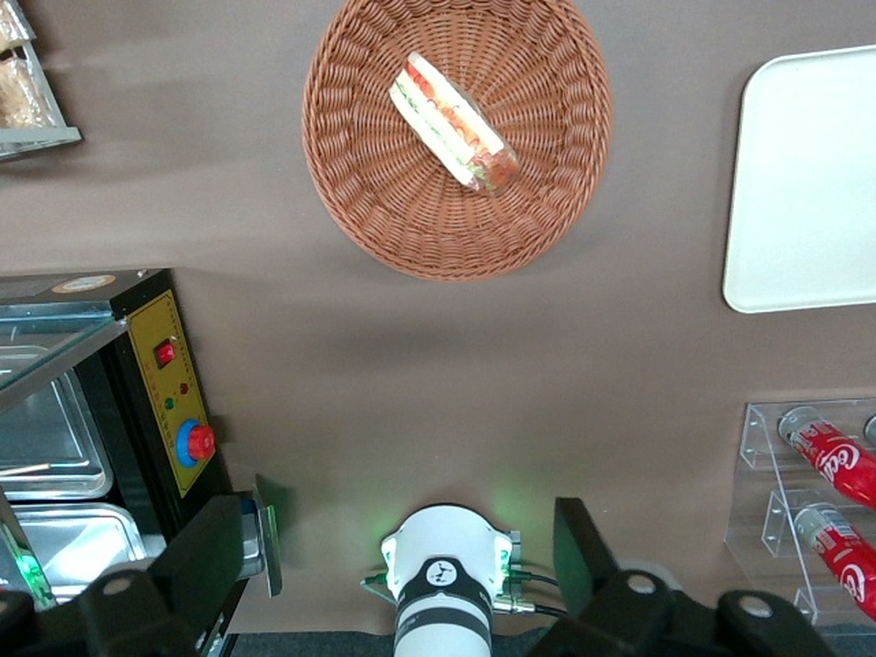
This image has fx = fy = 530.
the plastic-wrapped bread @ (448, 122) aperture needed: 5.3 centimeters
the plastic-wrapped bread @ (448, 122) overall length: 14.4 centimeters
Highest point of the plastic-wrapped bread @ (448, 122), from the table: 13.2 centimeters
